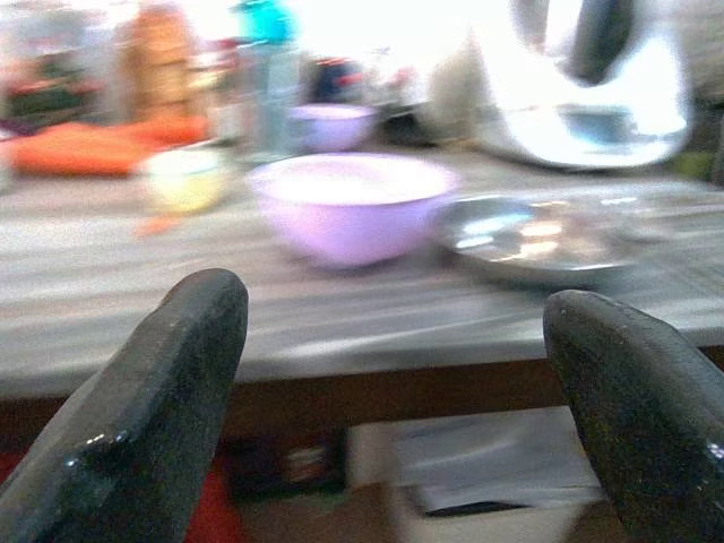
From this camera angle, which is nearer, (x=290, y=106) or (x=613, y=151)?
(x=290, y=106)

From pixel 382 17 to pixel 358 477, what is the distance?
35.99 inches

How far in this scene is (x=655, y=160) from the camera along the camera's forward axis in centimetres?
68.0

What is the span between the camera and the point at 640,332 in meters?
0.075

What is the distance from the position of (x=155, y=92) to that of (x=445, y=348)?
0.670 m

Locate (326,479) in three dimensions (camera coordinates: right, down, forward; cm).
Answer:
(-8.3, 44.1, 98.1)

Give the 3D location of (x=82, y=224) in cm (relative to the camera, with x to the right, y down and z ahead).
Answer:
(-25.5, -4.2, 41.4)

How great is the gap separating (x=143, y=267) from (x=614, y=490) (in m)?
0.341

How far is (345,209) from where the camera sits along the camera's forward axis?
290mm

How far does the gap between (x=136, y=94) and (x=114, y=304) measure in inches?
22.25

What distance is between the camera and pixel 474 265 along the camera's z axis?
341 mm

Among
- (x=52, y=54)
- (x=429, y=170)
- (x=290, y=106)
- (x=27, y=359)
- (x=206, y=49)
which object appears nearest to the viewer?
(x=27, y=359)

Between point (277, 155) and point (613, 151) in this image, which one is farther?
point (613, 151)

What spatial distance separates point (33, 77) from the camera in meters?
0.626

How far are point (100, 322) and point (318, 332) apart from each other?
130 millimetres

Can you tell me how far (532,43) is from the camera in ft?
2.388

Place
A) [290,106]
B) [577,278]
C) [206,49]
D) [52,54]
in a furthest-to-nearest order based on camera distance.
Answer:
1. [206,49]
2. [52,54]
3. [290,106]
4. [577,278]

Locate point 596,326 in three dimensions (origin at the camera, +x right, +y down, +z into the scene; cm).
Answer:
(4.2, 1.0, 8.3)

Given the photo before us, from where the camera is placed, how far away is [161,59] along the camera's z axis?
705 millimetres

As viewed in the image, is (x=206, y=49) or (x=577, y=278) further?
(x=206, y=49)

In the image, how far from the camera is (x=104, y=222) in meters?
0.422

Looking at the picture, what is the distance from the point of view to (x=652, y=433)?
0.216 feet

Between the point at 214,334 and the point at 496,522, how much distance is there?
86.8cm
